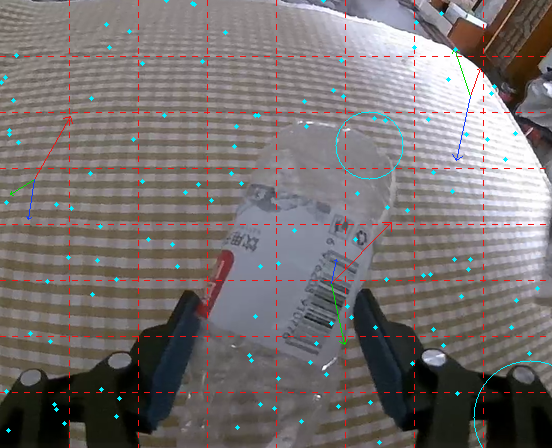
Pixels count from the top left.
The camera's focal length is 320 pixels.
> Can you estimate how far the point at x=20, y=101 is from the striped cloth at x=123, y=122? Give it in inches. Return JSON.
{"answer_in": 3.9}
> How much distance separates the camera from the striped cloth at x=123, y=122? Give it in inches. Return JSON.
{"answer_in": 7.2}
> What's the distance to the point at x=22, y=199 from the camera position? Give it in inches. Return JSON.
{"answer_in": 5.7}
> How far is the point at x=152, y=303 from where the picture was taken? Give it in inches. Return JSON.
{"answer_in": 5.5}
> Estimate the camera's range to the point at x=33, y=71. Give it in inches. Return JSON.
{"answer_in": 7.4}
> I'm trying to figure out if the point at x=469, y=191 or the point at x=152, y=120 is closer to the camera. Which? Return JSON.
{"answer": "point at x=152, y=120"}
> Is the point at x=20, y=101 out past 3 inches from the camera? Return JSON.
{"answer": true}
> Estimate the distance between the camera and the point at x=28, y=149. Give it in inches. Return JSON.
{"answer_in": 6.3}
